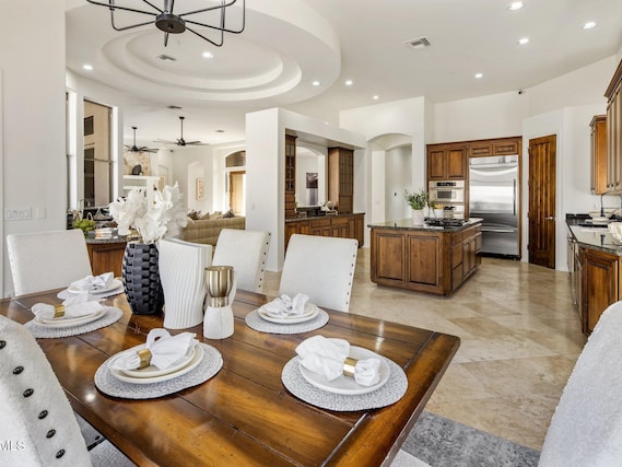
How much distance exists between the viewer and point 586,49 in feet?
18.0

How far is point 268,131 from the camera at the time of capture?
5.95m

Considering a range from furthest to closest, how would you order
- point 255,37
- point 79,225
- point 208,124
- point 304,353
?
point 208,124 > point 255,37 > point 79,225 > point 304,353

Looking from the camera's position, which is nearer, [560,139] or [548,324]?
[548,324]

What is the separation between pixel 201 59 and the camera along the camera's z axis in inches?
225

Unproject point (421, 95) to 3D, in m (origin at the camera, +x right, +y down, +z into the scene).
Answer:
(2.20, -2.76, 7.49)

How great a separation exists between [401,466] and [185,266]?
3.12 feet

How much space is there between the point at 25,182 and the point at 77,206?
239 cm

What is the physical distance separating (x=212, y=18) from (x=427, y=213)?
148 inches

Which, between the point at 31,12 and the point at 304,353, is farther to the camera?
the point at 31,12

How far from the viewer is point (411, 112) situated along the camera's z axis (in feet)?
25.3

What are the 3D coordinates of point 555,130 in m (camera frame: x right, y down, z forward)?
(4.03, -1.69, 6.26)

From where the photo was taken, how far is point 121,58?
5.36m

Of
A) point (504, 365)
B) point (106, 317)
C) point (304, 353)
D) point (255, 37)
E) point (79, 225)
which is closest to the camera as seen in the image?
point (304, 353)

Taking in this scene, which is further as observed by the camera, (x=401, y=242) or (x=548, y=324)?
(x=401, y=242)

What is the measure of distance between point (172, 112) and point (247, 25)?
192 inches

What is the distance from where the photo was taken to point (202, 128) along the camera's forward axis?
9972 millimetres

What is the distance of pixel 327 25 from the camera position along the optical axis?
14.9 feet

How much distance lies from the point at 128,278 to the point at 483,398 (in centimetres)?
215

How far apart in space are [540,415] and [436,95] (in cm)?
671

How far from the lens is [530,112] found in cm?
713

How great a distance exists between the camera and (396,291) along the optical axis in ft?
15.9

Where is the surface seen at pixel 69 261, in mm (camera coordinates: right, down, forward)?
(-1484, 174, 2206)
